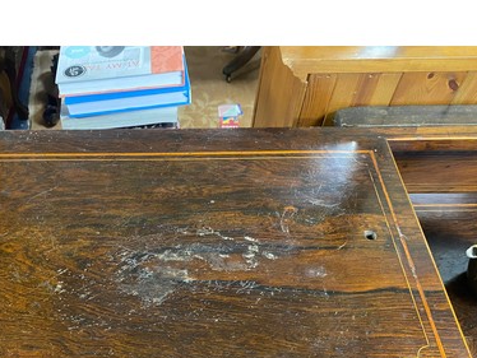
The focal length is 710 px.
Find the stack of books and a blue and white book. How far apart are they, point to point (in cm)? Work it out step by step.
Stack of books: at (121, 85), depth ≈ 135.6 cm
Blue and white book: at (128, 101), depth ≈ 139.7 cm
Gap across the image ≈ 2.1 cm
Depth gap = 139.7 − 135.6 = 4.1 cm
Total distance = √(gap across the image² + depth gap²) = √(2.1² + 4.1²) = 4.6 cm
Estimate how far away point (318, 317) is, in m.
0.86
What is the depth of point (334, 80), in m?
1.02
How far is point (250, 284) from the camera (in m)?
0.88
